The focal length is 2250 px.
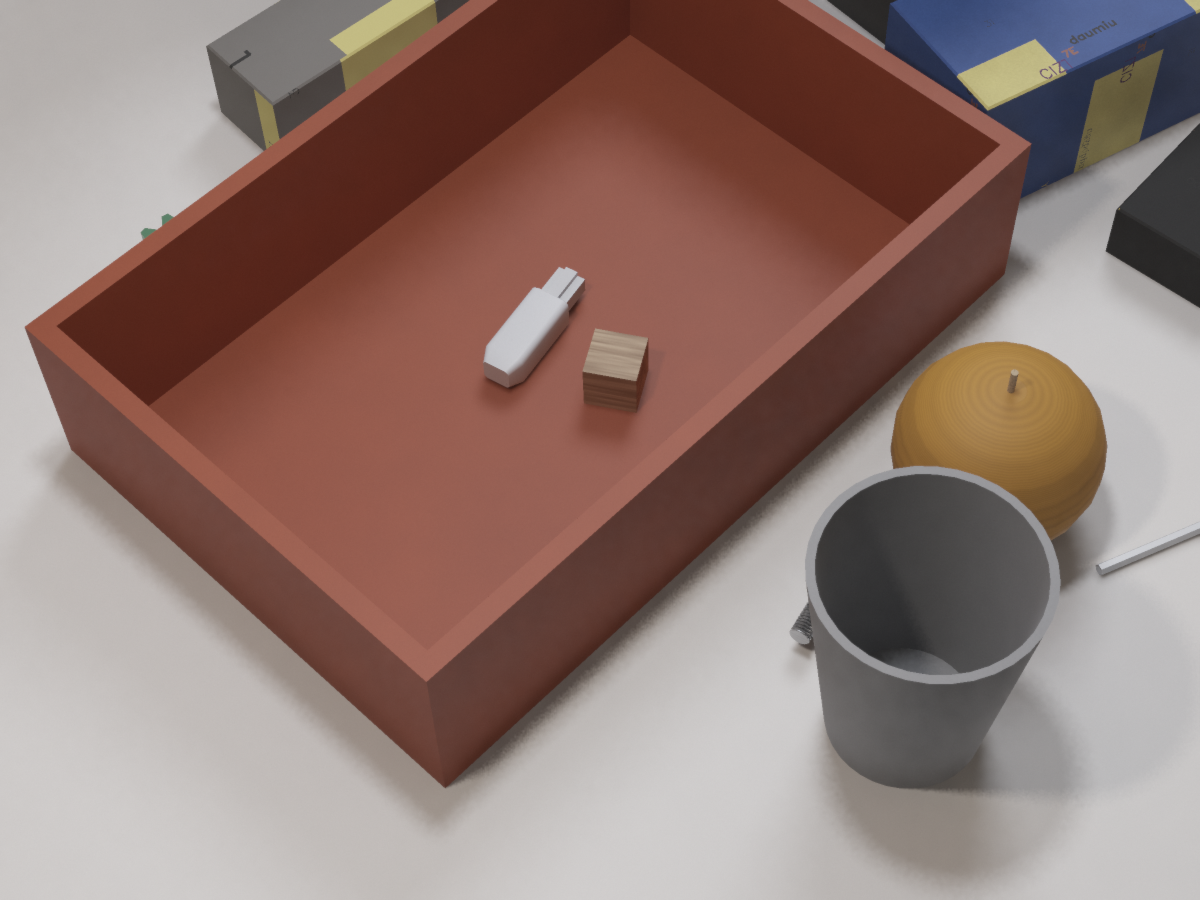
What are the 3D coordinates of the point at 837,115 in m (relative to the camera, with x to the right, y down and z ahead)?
(0.092, -0.129, 0.870)

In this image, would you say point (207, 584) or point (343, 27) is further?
point (343, 27)

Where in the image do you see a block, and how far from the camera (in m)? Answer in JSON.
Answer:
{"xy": [615, 370], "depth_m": 0.820}

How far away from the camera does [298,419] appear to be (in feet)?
2.738

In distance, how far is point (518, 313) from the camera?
2.764ft

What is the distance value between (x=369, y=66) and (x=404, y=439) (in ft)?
0.549

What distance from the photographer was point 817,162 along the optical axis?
900 mm

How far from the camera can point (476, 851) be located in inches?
29.11

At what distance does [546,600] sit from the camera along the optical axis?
723 mm

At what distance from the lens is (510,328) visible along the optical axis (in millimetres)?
838

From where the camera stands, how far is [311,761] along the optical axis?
75.9 centimetres

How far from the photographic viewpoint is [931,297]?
0.824 meters

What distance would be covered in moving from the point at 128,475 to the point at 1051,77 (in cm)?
36.8

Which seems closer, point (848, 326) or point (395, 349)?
point (848, 326)

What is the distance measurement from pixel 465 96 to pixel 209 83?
0.412 feet

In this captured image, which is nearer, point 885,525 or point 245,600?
point 885,525

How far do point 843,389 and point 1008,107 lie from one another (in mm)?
125

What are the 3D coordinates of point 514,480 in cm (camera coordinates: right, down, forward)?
(-3.1, 1.1, 81.8)
